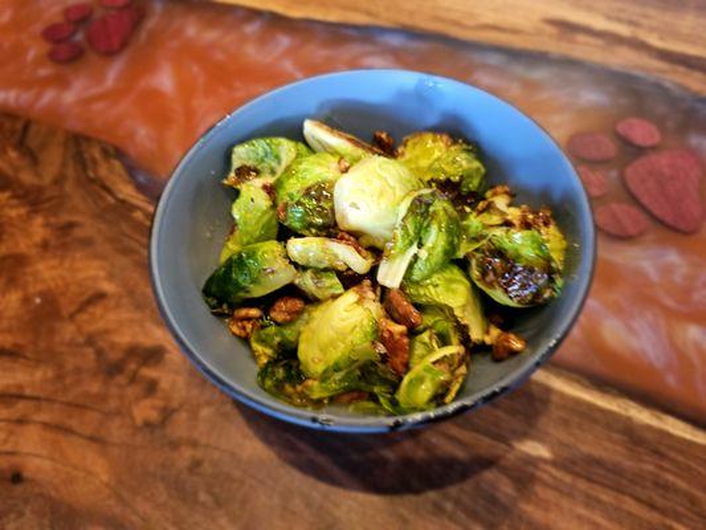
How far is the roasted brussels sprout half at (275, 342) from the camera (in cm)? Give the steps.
Edge pixels: (250, 346), (308, 318)
Physical size ≈ 2.3 cm
Size in the image = √((308 - 250)² + (346 - 318)²) = 64 px
Focal length ≈ 610 px
Distance = focal length · physical size / size in the image = 610 · 2.3 / 64 = 21.9 cm
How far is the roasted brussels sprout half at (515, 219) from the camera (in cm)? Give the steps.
Edge pixels: (463, 224), (566, 240)
Physical size ≈ 3.8 cm
Size in the image = √((566 - 463)² + (240 - 224)²) = 104 px
Distance = focal length · physical size / size in the image = 610 · 3.8 / 104 = 22.3 cm
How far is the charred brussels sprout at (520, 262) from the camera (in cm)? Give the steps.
Edge pixels: (467, 266), (564, 266)
Physical size ≈ 3.2 cm
Size in the image = 564 - 467 = 97 px
Distance = focal length · physical size / size in the image = 610 · 3.2 / 97 = 20.1 cm
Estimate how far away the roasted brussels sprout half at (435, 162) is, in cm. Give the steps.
Edge pixels: (397, 147), (485, 173)
Physical size ≈ 3.7 cm
Size in the image = √((485 - 397)² + (173 - 147)²) = 92 px
Distance = focal length · physical size / size in the image = 610 · 3.7 / 92 = 24.5 cm
